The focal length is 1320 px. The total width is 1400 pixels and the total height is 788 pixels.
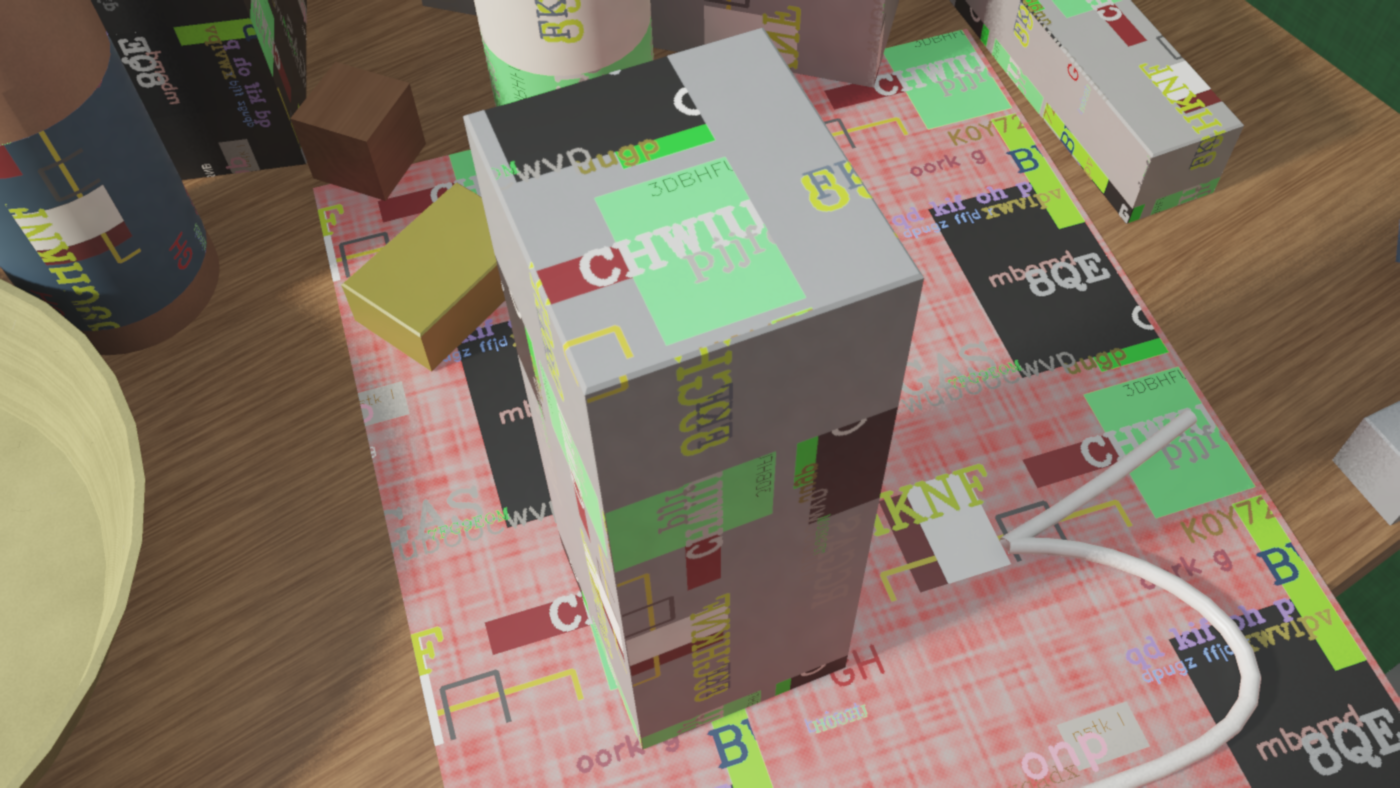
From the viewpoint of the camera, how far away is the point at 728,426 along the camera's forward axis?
258 millimetres

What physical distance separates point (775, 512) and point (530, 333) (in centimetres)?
6.8

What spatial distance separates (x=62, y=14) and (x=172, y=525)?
163 millimetres

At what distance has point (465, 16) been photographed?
1.866ft

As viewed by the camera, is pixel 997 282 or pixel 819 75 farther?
pixel 819 75

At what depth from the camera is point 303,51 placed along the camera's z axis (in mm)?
550

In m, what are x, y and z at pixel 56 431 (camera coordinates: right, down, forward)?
(-0.217, 0.013, 0.444)

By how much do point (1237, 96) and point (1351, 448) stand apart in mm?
174

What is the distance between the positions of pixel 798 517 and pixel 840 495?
0.01 meters

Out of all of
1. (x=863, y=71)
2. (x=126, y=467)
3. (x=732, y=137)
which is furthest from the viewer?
(x=863, y=71)

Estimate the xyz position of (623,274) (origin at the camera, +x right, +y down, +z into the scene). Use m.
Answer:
(-0.014, -0.022, 0.243)

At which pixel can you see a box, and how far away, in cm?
[702,365], 23.7 cm

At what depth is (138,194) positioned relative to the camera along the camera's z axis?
43.0 centimetres

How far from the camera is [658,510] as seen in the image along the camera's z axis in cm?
27.4

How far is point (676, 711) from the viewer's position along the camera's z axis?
374mm

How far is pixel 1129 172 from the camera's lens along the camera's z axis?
0.48m

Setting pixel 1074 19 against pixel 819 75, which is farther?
pixel 819 75

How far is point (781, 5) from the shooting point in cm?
51.8
